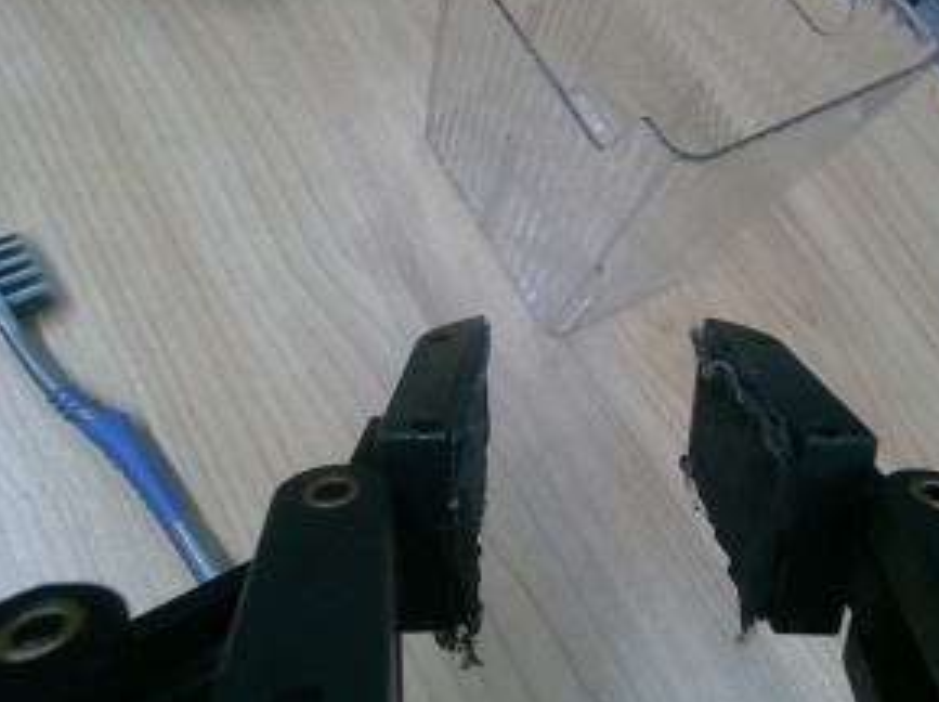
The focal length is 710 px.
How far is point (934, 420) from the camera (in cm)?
28.1
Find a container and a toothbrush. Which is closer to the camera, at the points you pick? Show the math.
Container: at (654, 82), depth ≈ 28.0 cm
Toothbrush: at (8, 284), depth ≈ 20.0 cm
Depths: 20.0 < 28.0
Closer: toothbrush
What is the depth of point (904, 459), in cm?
26.9
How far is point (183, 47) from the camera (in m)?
0.262
